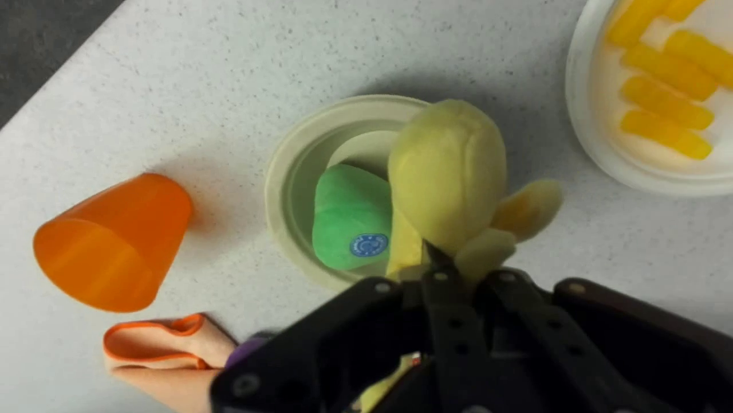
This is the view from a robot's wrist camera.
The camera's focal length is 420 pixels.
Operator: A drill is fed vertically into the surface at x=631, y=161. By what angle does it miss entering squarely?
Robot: Roughly 38 deg
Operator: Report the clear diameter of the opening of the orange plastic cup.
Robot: Roughly 7 cm
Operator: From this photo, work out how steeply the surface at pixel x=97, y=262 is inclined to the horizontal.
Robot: Roughly 81 deg
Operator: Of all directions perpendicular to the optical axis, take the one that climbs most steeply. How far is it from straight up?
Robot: Roughly 56 deg
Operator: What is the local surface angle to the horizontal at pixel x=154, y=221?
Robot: Roughly 79 deg
